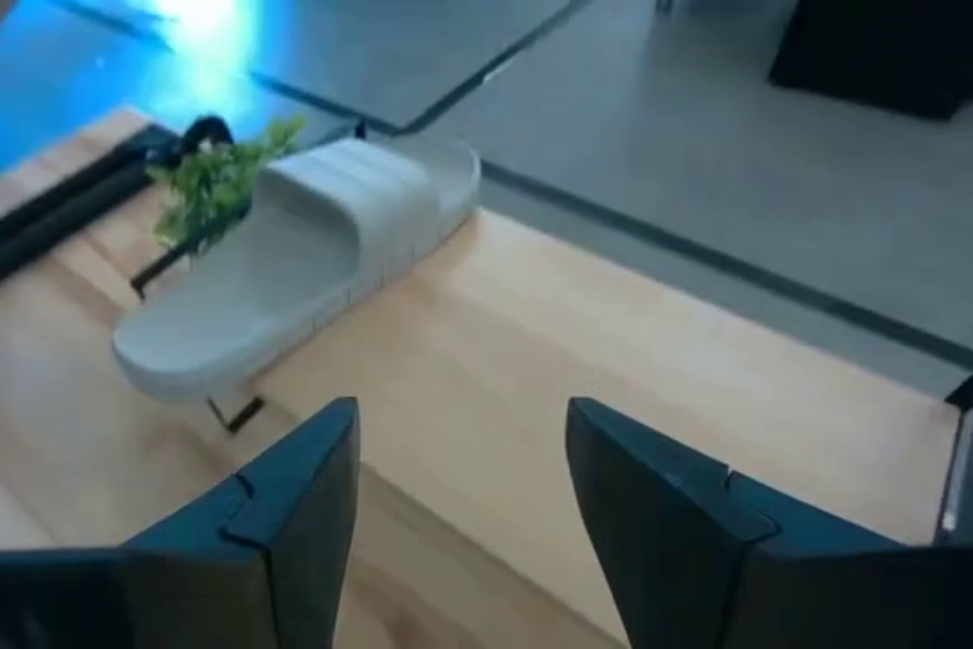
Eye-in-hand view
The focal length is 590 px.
Is the grey-green slide lost if only the right half of the frame is kept?
Answer: yes
Is the grey-green slide lost if only the right half of the frame is kept?
Answer: yes
